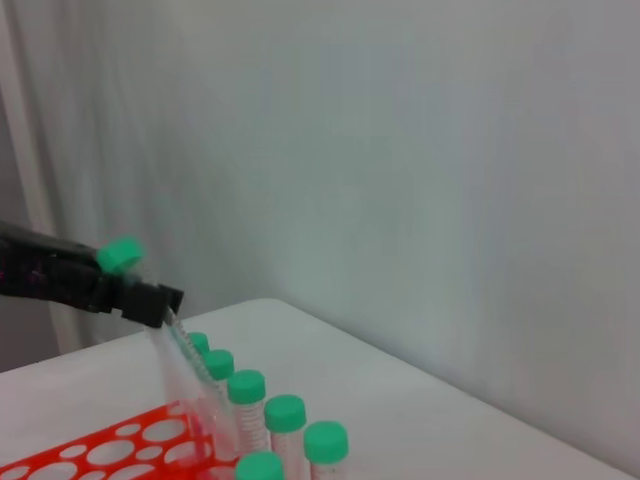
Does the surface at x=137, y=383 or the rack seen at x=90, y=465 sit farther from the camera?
the surface at x=137, y=383

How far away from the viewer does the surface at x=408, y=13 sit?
0.495 metres

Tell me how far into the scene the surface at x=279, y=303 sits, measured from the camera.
0.716 metres

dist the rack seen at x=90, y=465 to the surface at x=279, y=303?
0.330 metres

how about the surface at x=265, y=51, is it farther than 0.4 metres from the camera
yes

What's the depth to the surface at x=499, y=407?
0.500 metres

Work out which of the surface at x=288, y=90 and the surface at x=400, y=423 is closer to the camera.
the surface at x=400, y=423

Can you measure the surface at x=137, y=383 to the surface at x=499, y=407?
0.283 metres

